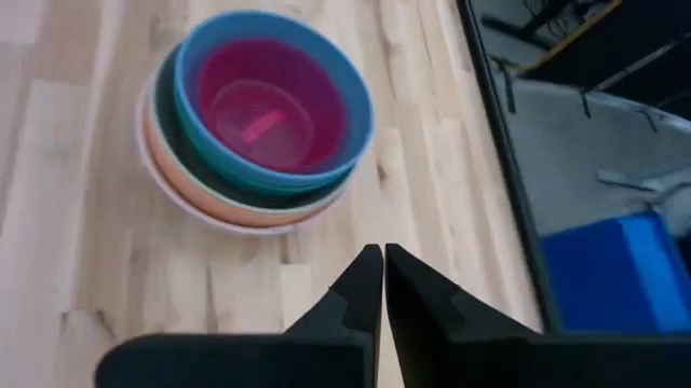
- Of pixel (528, 237) and pixel (344, 78), which lies nearer to the camera? Use a full sentence.
- Of pixel (344, 78) and pixel (528, 237), the one nearer the lens is pixel (344, 78).
- How big is the depth gap between pixel (398, 19) and pixel (75, 102)? Use a full sentence.
- The extra depth of pixel (398, 19) over pixel (75, 102) is 24.5 cm.
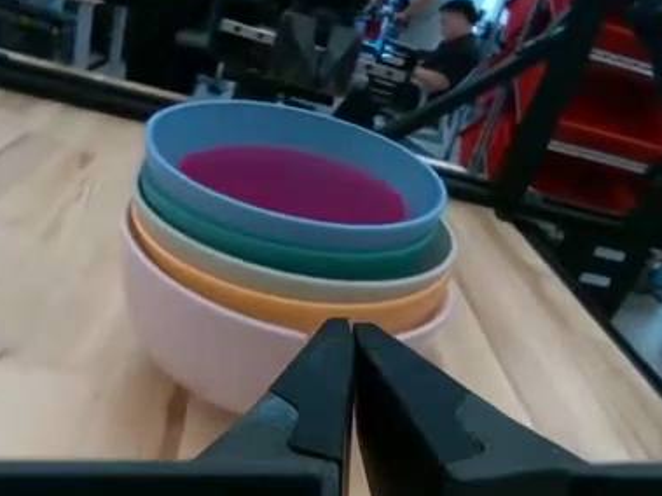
- Of pixel (552, 199) and pixel (128, 280), which lies nearer to the camera? Use a full sentence.
- Of pixel (128, 280) and pixel (552, 199), the one nearer the lens is pixel (128, 280).
- How big is the depth gap between pixel (605, 215) and pixel (215, 388)? Use a full sentence.
- The extra depth of pixel (605, 215) over pixel (215, 388) is 57.8 cm.
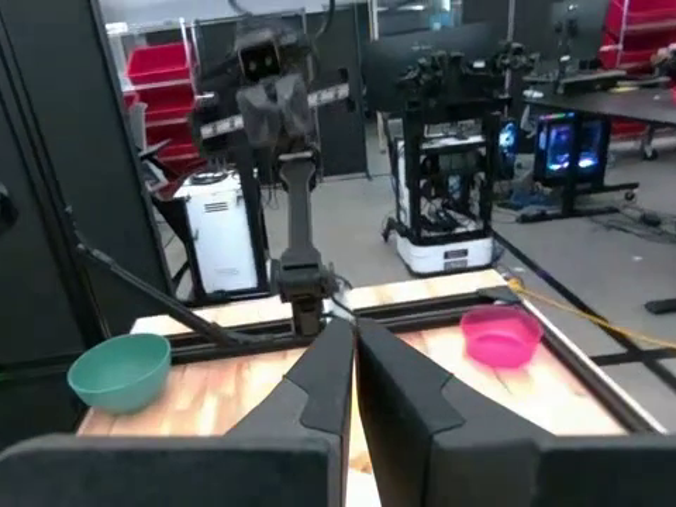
- Of pixel (164, 117) and pixel (440, 37), which lies nearer to the camera? Use a full sentence.
- Of pixel (440, 37) and pixel (164, 117), the one nearer the lens is pixel (440, 37).
